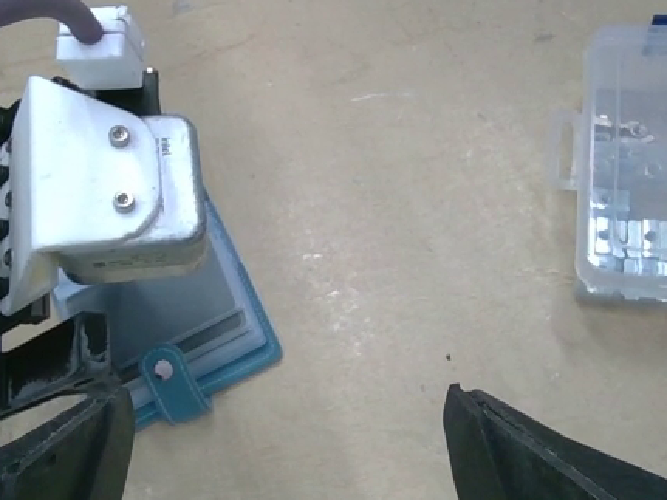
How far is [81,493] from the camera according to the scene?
10.8 cm

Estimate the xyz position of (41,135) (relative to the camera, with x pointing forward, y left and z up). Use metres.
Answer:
(0.173, 0.078, 0.030)

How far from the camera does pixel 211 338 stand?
326 mm

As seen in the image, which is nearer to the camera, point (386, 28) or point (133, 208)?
point (133, 208)

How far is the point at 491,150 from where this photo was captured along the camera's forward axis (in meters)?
0.367

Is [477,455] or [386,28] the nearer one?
[477,455]

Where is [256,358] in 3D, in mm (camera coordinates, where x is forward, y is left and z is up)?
(333, 39, -54)

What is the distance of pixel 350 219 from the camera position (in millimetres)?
363

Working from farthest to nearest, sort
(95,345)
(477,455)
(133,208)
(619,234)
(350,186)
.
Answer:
(350,186) → (619,234) → (95,345) → (133,208) → (477,455)

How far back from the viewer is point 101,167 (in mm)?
173

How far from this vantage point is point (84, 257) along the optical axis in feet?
0.560

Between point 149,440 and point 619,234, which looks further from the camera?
point 149,440

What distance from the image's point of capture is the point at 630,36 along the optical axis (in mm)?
334

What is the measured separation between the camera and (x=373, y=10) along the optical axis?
0.421 m

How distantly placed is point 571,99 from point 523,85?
1.06 inches

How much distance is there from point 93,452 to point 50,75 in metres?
0.394

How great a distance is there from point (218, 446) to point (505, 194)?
0.635 ft

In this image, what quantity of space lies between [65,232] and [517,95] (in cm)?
28.4

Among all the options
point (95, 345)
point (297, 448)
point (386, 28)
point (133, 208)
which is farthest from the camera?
point (386, 28)

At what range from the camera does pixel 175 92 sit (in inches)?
16.49

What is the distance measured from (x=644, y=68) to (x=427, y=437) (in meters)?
0.202

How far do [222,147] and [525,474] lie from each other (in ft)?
1.065

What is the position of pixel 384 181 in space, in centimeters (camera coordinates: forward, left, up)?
(36.9, -2.7, 3.7)
